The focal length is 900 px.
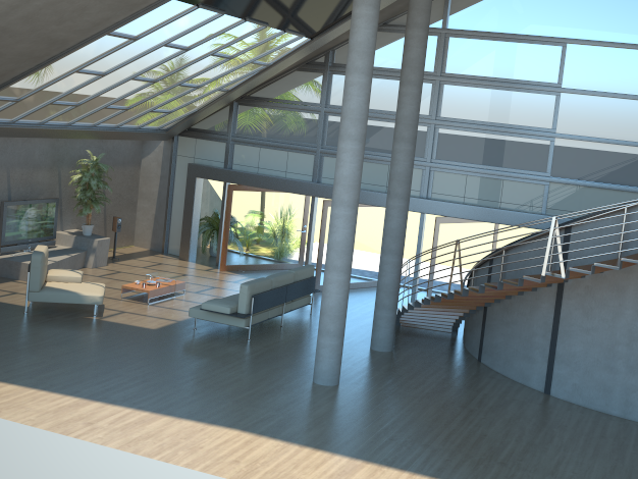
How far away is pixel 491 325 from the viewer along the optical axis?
1460 cm

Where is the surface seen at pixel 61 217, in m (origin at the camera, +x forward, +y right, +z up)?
(20.17, -5.59, 0.49)

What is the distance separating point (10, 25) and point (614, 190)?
1121 centimetres

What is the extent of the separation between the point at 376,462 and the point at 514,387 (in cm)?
410

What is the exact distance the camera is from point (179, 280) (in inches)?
692

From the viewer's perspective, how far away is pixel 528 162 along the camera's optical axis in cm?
1775

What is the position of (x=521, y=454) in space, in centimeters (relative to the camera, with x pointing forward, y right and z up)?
(1088, 244, -258)

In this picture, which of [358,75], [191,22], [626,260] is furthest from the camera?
[191,22]

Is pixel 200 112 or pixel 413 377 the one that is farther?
pixel 200 112

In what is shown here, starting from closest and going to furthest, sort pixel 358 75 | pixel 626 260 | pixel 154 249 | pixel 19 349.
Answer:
pixel 626 260 < pixel 358 75 < pixel 19 349 < pixel 154 249

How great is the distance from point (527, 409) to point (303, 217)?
1008 centimetres

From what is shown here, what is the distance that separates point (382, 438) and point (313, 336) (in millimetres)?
4696

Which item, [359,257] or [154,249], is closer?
[359,257]

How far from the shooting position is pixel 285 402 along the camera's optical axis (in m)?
12.0

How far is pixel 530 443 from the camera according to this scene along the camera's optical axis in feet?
36.9

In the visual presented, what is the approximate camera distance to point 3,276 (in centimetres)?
1786

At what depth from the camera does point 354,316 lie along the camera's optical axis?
17378 millimetres

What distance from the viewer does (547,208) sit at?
17.7 metres

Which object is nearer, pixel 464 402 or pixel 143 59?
pixel 464 402

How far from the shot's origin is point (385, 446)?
35.2ft

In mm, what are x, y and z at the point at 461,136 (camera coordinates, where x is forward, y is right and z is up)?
(18198, 2897, 2106)

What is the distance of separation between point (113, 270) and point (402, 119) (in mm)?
8015

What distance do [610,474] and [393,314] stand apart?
17.1ft
